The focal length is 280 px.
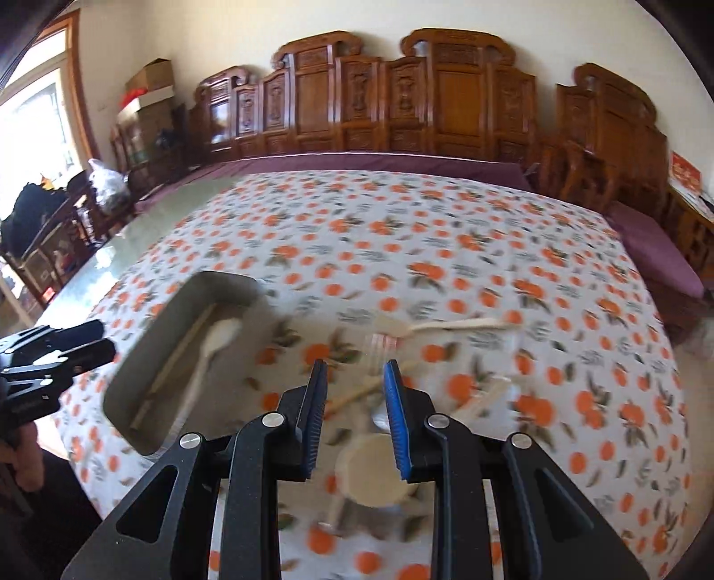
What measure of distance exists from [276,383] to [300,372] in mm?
25

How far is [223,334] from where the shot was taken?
0.885 feet

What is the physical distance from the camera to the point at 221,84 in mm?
1184

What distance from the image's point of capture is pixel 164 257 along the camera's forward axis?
448 mm

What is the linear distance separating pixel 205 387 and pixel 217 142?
1.854 m

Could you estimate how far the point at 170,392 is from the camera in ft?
0.783

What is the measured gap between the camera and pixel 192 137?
146.6 cm

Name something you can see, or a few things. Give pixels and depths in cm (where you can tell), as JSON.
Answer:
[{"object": "round ladle bowl", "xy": [373, 473], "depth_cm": 15.8}, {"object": "chopstick", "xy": [357, 395], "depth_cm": 23.2}, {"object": "spoon", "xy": [210, 353]}, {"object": "cream fork", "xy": [446, 326], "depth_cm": 27.2}, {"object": "clear fork", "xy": [375, 353]}]

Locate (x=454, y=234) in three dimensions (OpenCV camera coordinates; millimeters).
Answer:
(151, -102, 394)

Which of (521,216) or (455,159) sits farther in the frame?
(455,159)

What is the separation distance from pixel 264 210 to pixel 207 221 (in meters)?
0.148

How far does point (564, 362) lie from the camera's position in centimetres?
22.1

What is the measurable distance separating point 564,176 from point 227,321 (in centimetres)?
87.0

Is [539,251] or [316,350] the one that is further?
[539,251]

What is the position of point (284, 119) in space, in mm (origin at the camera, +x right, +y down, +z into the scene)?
(-382, -981, 1217)

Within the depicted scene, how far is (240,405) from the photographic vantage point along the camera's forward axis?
0.230 meters

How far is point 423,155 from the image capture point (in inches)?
41.18

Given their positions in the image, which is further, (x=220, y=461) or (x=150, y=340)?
(x=150, y=340)
